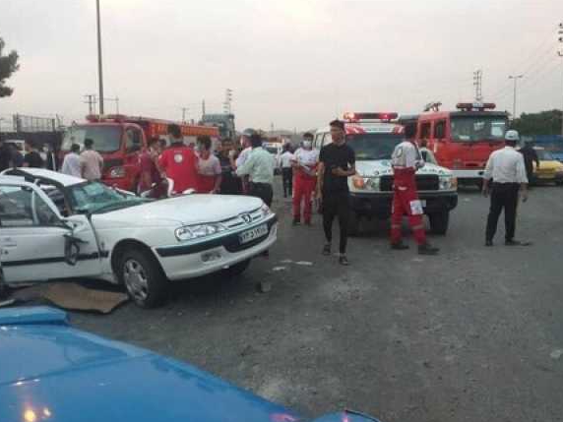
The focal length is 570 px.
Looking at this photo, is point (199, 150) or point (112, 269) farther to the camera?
point (199, 150)

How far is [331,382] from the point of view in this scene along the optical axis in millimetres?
3937

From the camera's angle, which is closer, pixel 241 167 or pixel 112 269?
pixel 112 269

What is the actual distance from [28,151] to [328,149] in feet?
30.5

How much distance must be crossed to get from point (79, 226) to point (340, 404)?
352cm

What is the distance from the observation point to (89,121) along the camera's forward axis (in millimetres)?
17285

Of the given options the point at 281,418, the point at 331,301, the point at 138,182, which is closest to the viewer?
the point at 281,418

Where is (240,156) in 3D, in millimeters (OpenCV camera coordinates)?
(-766, -1015, 10633)

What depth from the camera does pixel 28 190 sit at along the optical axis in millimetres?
6144

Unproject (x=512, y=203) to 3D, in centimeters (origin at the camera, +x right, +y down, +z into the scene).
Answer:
(349, -12, 867)

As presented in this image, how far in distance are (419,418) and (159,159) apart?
551 centimetres

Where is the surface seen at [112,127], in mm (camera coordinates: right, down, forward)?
(-4436, -2198, 14830)

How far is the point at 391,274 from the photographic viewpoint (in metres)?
6.87

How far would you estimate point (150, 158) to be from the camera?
11007 mm

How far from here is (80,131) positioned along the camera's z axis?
15191 millimetres

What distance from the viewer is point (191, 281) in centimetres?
672

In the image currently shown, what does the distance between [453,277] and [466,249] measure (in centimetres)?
192

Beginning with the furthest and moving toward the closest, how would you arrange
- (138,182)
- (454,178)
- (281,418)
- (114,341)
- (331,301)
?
(138,182)
(454,178)
(331,301)
(114,341)
(281,418)

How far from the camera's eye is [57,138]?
21.1 meters

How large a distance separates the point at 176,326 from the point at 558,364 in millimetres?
3154

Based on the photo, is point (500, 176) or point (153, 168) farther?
point (153, 168)

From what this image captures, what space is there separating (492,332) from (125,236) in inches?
137

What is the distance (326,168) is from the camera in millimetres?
7491
